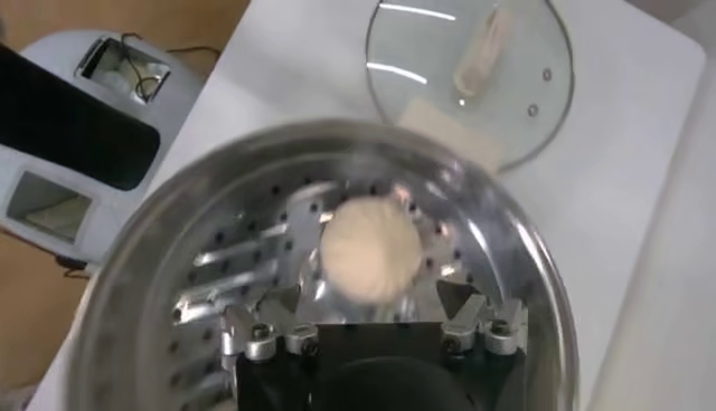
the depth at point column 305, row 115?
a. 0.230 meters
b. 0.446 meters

b.

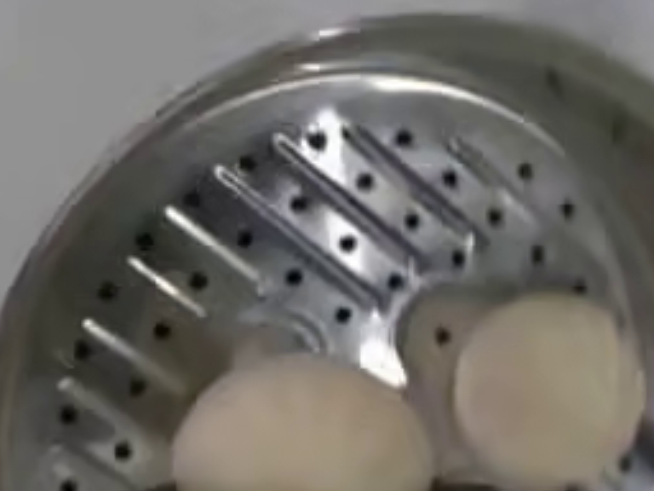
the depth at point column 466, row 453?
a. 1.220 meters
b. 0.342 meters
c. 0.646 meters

b.

